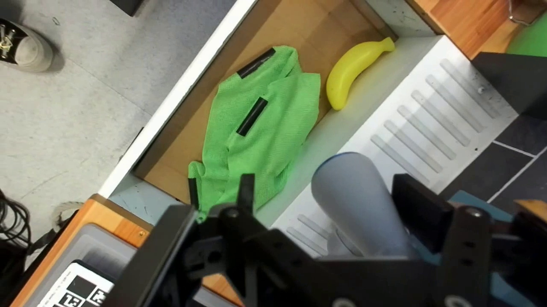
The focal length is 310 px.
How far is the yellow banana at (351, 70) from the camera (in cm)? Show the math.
Physical size ≈ 8.5 cm
Edges: (327, 99), (378, 40)
Size in pixels = √((378 − 327)² + (99 − 40)²) = 78 px
Distance = focal length × physical size / size in pixels = 310 × 8.5 / 78 = 33.8 cm
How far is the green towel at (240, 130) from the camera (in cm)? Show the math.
Physical size ≈ 11.3 cm
Edges: (209, 115), (296, 157)
Size in pixels = √((296 − 209)² + (157 − 115)²) = 97 px
Distance = focal length × physical size / size in pixels = 310 × 11.3 / 97 = 36.1 cm
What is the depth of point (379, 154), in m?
0.312
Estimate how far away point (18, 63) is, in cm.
73.2
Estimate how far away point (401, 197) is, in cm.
15.8
